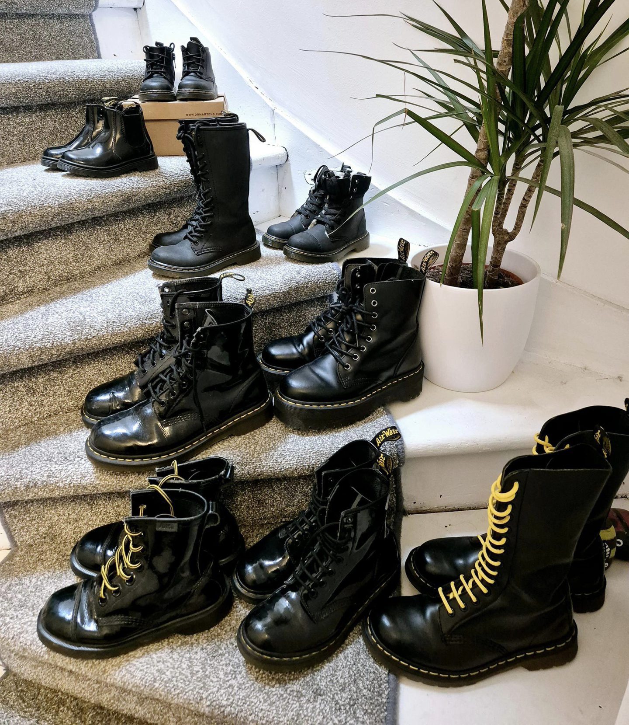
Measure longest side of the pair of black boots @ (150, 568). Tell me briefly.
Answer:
It comes to about 320mm.
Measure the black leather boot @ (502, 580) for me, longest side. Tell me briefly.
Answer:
About 346mm.
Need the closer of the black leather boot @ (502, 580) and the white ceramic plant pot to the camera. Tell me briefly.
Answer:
It looks like the black leather boot is nearer.
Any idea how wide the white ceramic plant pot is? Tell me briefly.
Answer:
Probably around 235mm.
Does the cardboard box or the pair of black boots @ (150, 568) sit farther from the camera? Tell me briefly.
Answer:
That's the cardboard box.
